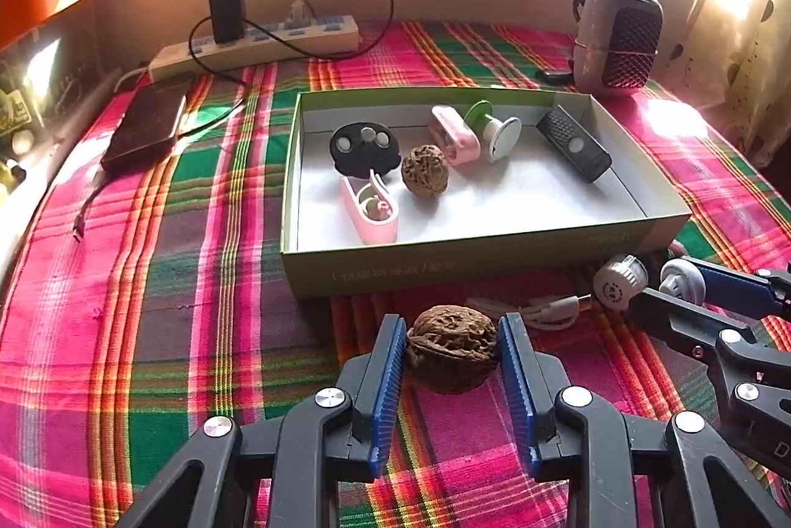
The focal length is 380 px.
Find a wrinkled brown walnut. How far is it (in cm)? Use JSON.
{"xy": [453, 349], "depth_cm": 10.7}
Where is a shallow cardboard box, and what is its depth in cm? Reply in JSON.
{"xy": [482, 259], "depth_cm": 18.3}
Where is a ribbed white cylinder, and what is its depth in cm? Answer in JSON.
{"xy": [619, 281], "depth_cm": 18.2}
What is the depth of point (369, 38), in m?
0.428
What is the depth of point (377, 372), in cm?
8.8
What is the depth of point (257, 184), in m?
0.223
